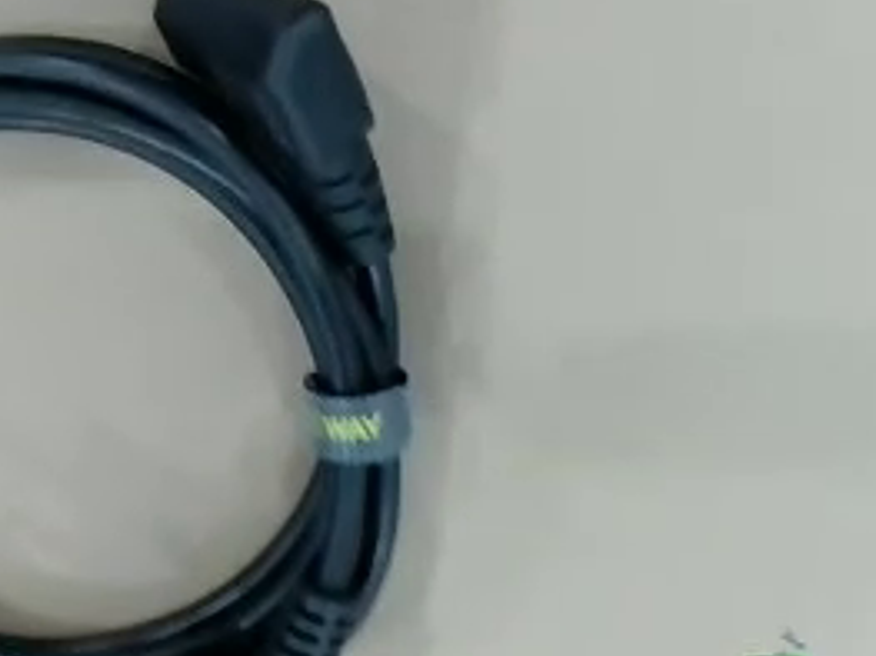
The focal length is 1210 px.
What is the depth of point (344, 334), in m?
0.206
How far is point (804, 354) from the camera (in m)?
0.225
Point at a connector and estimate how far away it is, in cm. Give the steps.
Location: (248, 31)
Endpoints: (257, 132), (347, 53)
Apparent size = √((347 - 257)² + (132 - 53)²) = 120 px
Actual size ≈ 1.9 cm
Distance = focal length · actual size / apparent size = 1210 · 1.9 / 120 = 19.2 cm
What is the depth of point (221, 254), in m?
0.223
